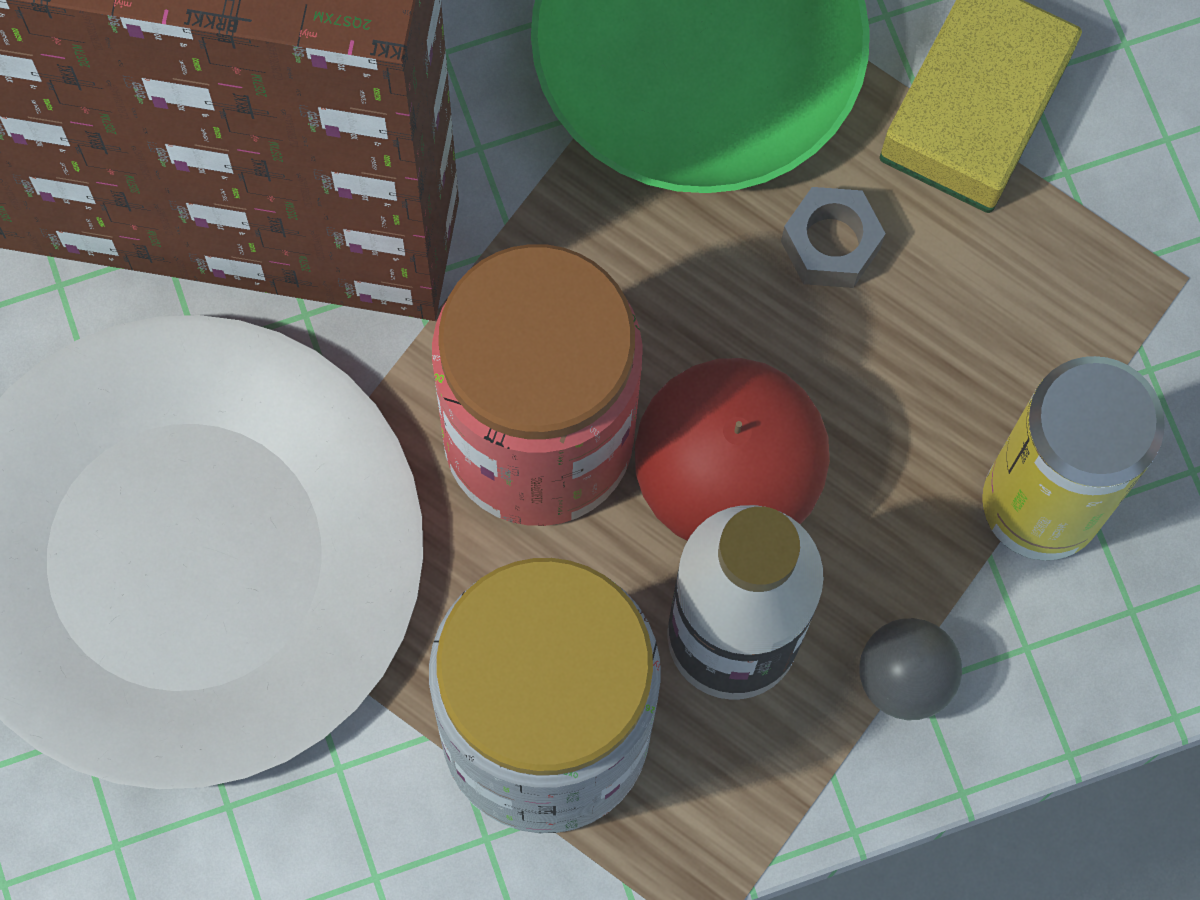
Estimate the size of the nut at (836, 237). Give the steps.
Physical size ≈ 4.3 cm
Edge pixels: (783, 233), (882, 241)
Size in the image = √((882 − 783)² + (241 − 233)²) = 99 px
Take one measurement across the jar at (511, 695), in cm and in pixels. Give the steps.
Physical size ≈ 8.5 cm
Edge pixels: (431, 695), (657, 695)
Size in the image = 657 − 431 = 226 px
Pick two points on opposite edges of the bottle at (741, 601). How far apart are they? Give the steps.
Physical size ≈ 5.4 cm
Edge pixels: (676, 580), (808, 624)
Size in the image = √((808 − 676)² + (624 − 580)²) = 139 px
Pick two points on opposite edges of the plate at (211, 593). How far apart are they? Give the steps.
Physical size ≈ 20.3 cm
Edge pixels: (211, 317), (211, 785)
Size in the image = 785 − 317 = 468 px
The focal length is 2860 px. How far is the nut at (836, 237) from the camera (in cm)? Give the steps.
Distance from the camera = focal length × physical size / size in the image = 2860 × 4.3 / 99 = 124.2 cm
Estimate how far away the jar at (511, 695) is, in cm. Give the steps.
Distance from the camera = focal length × physical size / size in the image = 2860 × 8.5 / 226 = 107.6 cm
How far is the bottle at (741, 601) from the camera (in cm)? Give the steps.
Distance from the camera = focal length × physical size / size in the image = 2860 × 5.4 / 139 = 111.1 cm
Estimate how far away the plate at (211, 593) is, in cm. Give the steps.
Distance from the camera = focal length × physical size / size in the image = 2860 × 20.3 / 468 = 124.1 cm
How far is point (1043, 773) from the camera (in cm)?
121.3
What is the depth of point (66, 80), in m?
1.05
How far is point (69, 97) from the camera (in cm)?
106.9
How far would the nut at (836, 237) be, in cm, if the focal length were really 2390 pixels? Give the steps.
Distance from the camera = focal length × physical size / size in the image = 2390 × 4.3 / 99 = 103.8 cm
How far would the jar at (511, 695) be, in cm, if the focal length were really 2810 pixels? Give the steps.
Distance from the camera = focal length × physical size / size in the image = 2810 × 8.5 / 226 = 105.7 cm
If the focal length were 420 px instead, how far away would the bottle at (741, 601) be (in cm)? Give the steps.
Distance from the camera = focal length × physical size / size in the image = 420 × 5.4 / 139 = 16.3 cm
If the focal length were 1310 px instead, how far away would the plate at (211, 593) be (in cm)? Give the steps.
Distance from the camera = focal length × physical size / size in the image = 1310 × 20.3 / 468 = 56.8 cm
